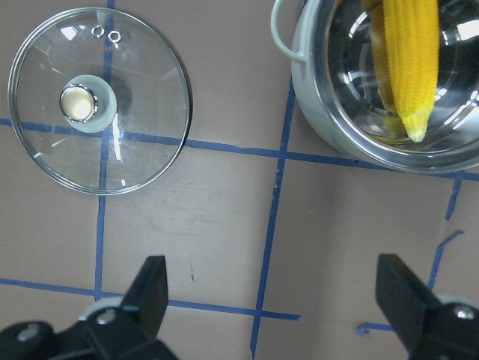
> Relative to the TCP, is the pot at column 343, row 110 off to the right?
Yes.
> Would a 7.5cm advance of the TCP along its approach vector fall short of the pot at column 343, row 110?
Yes.
